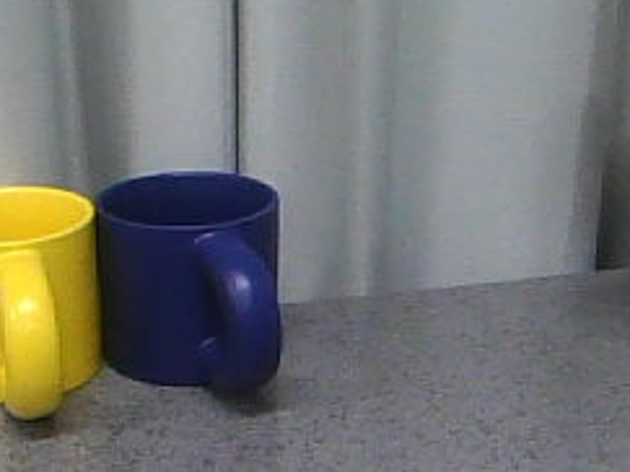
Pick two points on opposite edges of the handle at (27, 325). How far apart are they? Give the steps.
Actual size ≈ 7.3 cm
Edges: (20, 250), (36, 415)
Size in pixels = √((36 - 20)² + (415 - 250)²) = 166 px
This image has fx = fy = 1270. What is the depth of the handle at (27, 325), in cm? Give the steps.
Distance = focal length · actual size / size in pixels = 1270 · 7.3 / 166 = 55.8 cm
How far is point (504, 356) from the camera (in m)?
0.62
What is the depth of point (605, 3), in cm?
64.4
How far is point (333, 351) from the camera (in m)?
0.63
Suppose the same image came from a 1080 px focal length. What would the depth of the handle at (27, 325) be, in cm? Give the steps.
Distance = focal length · actual size / size in pixels = 1080 · 7.3 / 166 = 47.5 cm
